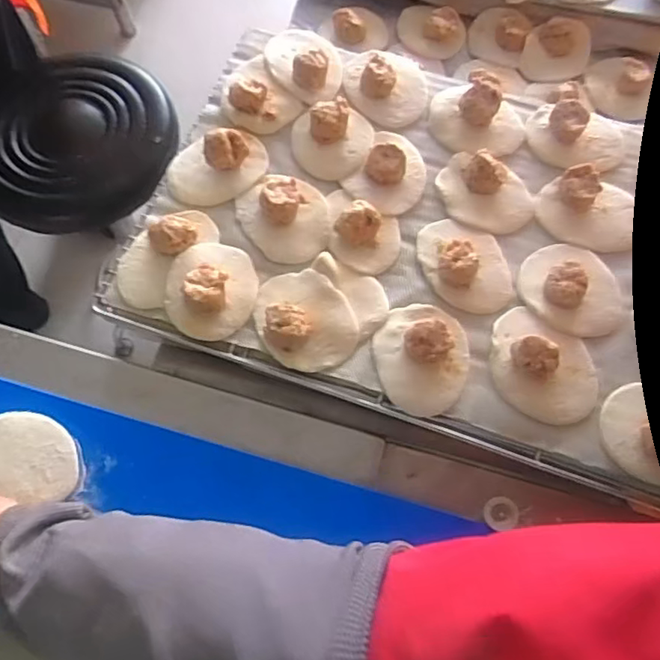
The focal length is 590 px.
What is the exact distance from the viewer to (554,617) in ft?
0.717

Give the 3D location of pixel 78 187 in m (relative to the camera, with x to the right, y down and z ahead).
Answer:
(-0.373, -0.211, 0.874)

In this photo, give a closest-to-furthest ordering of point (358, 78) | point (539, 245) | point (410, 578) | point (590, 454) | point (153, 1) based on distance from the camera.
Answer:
point (410, 578) → point (590, 454) → point (539, 245) → point (358, 78) → point (153, 1)

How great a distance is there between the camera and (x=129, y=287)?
578 mm

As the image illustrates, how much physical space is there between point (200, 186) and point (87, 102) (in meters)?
0.430

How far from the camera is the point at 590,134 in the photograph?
63.3cm

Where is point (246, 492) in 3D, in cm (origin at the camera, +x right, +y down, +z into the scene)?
(-7.5, 14.7, 53.2)

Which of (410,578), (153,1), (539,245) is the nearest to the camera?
(410,578)

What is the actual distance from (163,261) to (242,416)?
17.0cm

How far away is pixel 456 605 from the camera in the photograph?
0.240 m

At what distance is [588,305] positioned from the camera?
0.573 meters

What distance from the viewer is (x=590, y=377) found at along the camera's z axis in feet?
1.793

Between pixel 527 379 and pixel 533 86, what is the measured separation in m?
0.411

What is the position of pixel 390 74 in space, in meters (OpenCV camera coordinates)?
(0.066, -0.278, 0.642)

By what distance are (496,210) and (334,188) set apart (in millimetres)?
170

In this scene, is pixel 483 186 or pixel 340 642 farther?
pixel 483 186

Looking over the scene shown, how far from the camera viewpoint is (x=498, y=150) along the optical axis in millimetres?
635

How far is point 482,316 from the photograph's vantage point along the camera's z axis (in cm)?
57.3

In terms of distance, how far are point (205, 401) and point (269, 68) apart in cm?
38.5

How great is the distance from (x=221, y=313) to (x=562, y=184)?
1.202ft

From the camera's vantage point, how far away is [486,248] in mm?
584

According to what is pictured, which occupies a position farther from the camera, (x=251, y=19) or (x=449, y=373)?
(x=251, y=19)

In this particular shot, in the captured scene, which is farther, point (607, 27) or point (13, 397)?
point (607, 27)
